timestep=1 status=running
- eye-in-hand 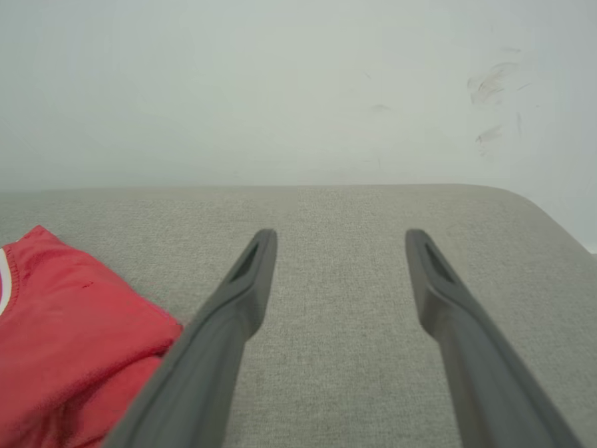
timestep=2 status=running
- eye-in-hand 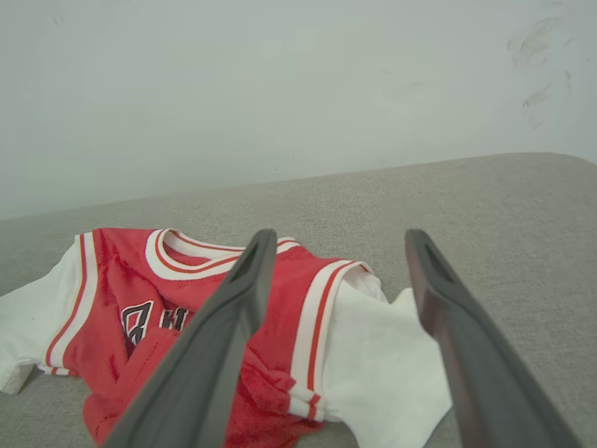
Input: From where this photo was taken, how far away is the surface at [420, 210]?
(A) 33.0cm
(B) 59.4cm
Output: (A) 33.0cm
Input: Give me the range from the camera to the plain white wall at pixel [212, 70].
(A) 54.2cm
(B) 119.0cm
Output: (A) 54.2cm
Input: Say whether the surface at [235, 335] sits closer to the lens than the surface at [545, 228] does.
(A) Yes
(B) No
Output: (A) Yes
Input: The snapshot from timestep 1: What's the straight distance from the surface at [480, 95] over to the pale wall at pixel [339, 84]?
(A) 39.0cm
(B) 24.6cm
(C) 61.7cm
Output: (B) 24.6cm
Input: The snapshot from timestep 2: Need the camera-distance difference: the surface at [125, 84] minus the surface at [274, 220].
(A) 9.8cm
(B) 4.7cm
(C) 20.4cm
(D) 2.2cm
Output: (C) 20.4cm
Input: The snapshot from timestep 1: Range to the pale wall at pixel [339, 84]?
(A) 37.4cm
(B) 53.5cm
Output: (B) 53.5cm
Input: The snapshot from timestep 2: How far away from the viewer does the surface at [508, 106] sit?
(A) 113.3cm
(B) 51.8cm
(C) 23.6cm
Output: (B) 51.8cm
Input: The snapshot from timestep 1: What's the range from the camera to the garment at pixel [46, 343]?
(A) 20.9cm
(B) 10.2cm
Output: (A) 20.9cm
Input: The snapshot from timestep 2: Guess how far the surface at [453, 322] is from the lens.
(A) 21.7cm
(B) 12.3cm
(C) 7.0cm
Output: (C) 7.0cm
